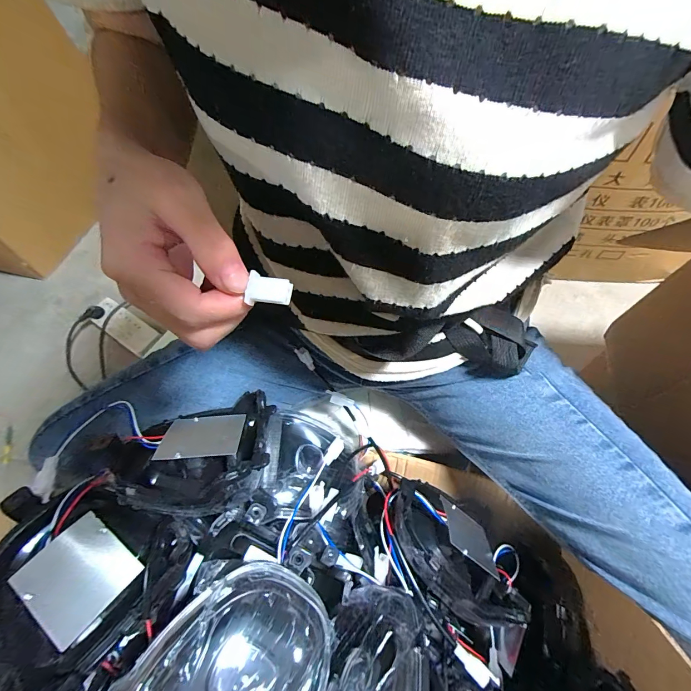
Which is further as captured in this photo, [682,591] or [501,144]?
[682,591]

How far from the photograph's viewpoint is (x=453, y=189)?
0.509 feet

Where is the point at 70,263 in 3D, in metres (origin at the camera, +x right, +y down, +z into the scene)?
(-0.832, -0.248, 1.075)

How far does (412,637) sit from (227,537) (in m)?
0.170

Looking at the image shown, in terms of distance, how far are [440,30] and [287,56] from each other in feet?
0.206

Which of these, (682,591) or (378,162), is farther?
(682,591)

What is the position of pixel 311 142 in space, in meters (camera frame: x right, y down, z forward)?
(-0.016, -0.095, 0.166)

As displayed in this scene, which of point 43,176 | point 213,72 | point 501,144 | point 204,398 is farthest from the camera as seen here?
point 43,176

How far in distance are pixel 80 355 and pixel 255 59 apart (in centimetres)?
104.3

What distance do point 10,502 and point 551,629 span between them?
49.4 centimetres

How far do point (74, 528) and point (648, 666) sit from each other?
1.521 ft

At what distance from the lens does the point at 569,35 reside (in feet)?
0.397

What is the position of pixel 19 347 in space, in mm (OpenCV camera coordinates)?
(-805, 5, 878)

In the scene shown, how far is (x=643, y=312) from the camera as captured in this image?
43.5cm

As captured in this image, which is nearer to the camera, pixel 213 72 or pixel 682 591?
pixel 213 72

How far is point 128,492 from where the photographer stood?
0.291 meters

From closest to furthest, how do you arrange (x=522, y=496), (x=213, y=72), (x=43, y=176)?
(x=213, y=72)
(x=522, y=496)
(x=43, y=176)

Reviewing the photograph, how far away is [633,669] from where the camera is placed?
0.283 meters

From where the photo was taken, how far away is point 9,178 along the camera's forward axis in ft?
3.039

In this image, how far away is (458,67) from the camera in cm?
13.1

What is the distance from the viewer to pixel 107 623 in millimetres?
271

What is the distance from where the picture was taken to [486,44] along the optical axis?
0.419 feet

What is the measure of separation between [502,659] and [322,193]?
0.464 m
